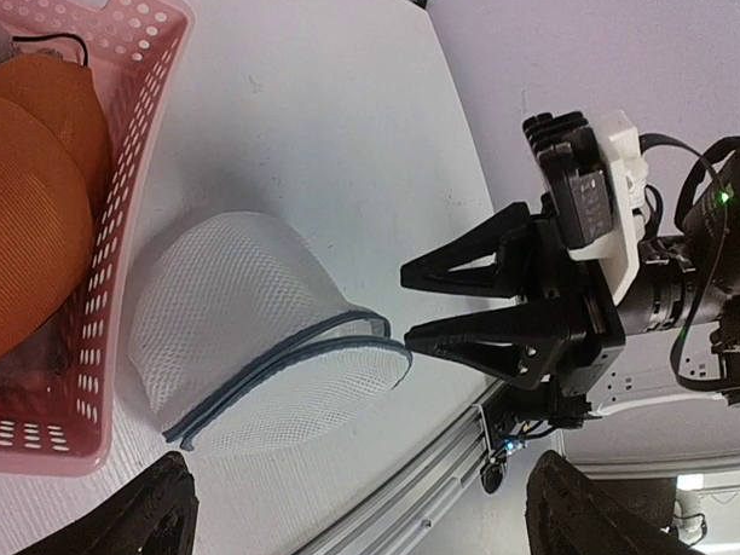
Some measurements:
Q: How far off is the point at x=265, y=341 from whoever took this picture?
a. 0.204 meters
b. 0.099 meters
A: a.
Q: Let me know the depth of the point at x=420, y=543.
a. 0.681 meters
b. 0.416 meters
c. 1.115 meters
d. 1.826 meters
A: b.
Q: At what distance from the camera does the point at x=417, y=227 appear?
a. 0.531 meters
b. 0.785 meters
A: a.
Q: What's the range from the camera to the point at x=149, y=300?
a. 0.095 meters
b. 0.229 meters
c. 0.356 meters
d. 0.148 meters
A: b.
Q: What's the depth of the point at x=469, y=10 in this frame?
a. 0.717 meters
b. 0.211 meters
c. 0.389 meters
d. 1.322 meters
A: a.
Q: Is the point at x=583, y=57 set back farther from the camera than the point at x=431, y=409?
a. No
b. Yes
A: b.
